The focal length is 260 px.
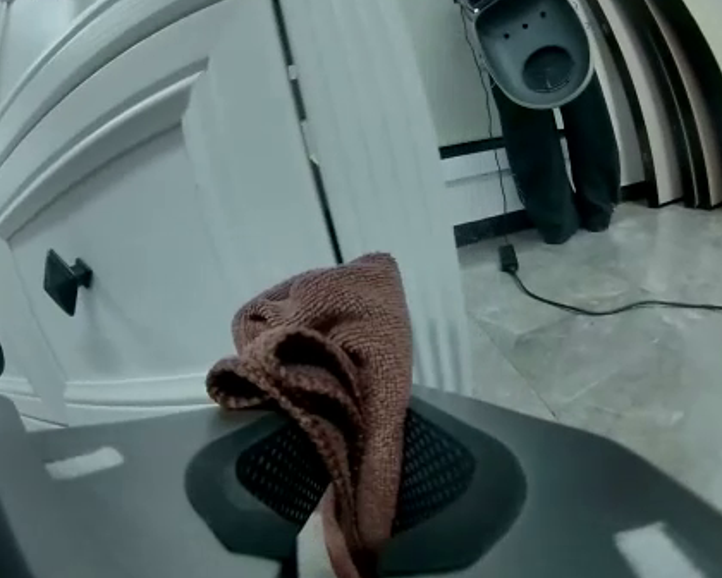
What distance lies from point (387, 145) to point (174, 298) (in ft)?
0.405

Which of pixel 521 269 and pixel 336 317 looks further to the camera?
pixel 521 269

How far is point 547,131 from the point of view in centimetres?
63.4

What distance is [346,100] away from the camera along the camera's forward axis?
84 mm

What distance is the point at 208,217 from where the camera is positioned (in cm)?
10.0

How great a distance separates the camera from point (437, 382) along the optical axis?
0.431 feet

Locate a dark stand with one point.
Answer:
(533, 62)

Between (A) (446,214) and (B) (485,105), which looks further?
(B) (485,105)

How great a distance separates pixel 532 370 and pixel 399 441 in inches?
16.34

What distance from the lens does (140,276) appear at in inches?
4.37

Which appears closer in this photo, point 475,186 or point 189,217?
point 189,217

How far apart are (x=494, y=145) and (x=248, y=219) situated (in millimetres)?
1345

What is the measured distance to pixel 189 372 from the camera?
0.132 meters

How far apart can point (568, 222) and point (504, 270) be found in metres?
0.364

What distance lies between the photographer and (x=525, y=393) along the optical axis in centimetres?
35.6

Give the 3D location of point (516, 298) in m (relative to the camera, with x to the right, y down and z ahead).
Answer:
(0.385, 0.031, 0.587)

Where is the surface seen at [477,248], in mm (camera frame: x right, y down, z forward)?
(469, -156, 978)

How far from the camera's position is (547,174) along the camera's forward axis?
27.81 inches
